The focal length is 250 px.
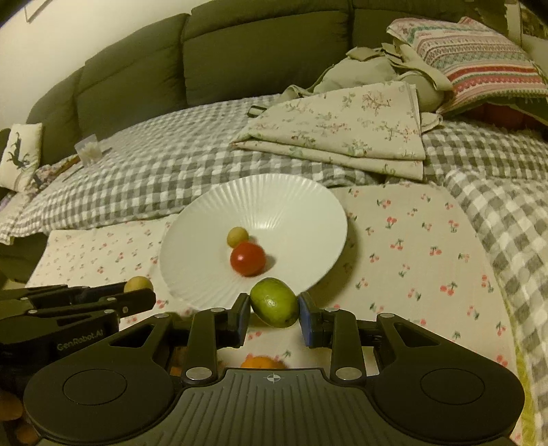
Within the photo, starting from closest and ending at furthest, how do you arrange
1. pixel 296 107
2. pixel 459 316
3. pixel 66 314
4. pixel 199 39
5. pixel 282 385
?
pixel 282 385
pixel 66 314
pixel 459 316
pixel 296 107
pixel 199 39

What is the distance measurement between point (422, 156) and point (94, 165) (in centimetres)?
72.0

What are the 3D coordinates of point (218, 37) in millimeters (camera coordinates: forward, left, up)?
(649, 190, 672)

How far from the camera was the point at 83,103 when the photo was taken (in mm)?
785

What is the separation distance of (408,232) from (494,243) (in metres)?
0.105

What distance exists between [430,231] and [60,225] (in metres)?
0.705

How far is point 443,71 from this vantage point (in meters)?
0.334

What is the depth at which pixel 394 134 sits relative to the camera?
34.8cm

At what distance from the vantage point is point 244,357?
0.706 feet

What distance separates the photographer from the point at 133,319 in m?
0.262

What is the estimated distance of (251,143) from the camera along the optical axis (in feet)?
1.250

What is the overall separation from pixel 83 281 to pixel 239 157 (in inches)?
12.94

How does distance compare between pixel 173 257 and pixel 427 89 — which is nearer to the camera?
pixel 173 257

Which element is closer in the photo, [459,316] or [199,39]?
[459,316]

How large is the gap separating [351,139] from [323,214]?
6.55 inches

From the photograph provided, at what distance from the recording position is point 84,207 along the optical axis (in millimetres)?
423

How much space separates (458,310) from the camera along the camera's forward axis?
0.596 feet

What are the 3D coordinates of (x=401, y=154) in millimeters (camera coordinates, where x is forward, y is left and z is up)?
(315, -177, 116)

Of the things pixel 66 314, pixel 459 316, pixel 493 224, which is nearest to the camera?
pixel 66 314

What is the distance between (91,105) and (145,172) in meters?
0.817

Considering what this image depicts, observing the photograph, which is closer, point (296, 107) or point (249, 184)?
point (249, 184)

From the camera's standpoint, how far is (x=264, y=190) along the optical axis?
34.3 centimetres

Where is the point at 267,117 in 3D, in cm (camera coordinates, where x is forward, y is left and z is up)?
(44.3, 1.5, 22.4)
